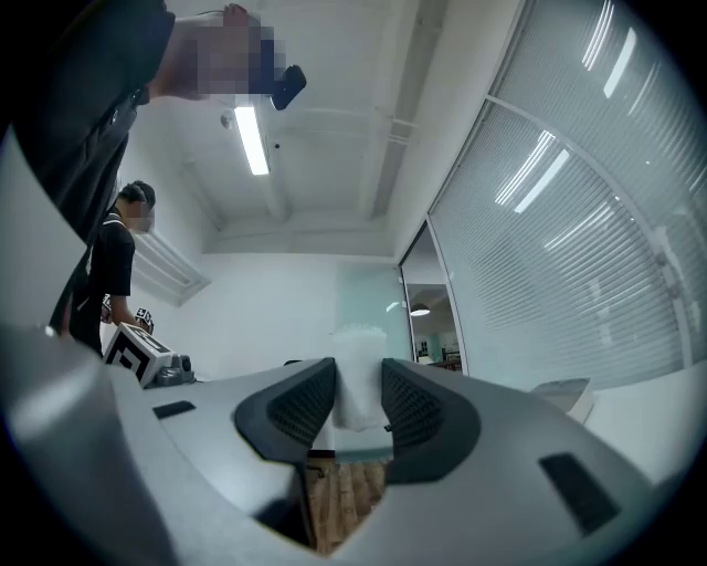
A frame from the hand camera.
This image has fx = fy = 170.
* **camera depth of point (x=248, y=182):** 6 feet.
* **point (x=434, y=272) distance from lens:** 8 feet.
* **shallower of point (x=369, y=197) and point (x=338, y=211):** Point (x=369, y=197).
